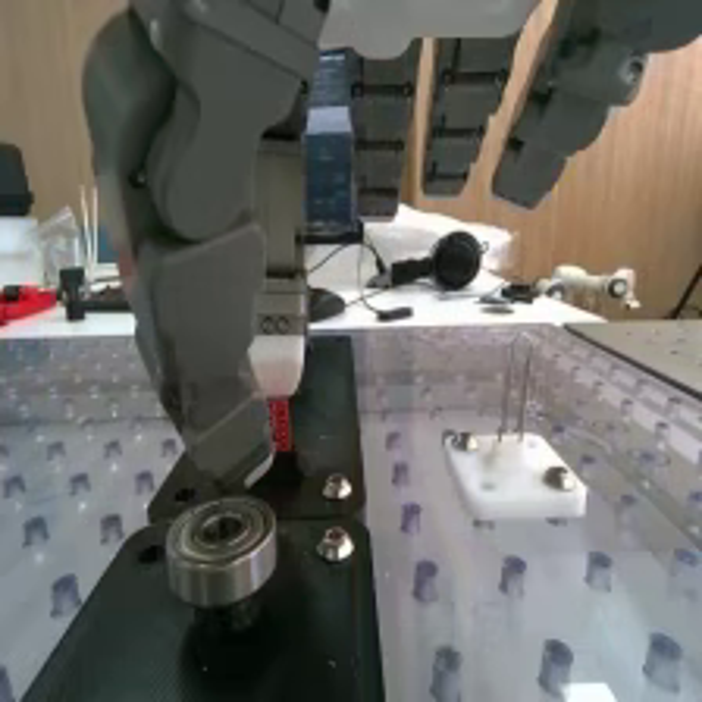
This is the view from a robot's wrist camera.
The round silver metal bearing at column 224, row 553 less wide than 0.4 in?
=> No.
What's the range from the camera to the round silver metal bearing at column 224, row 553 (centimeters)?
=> Looks like 9.0 cm.
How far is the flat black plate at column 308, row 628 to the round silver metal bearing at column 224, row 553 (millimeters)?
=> It's about 22 mm.
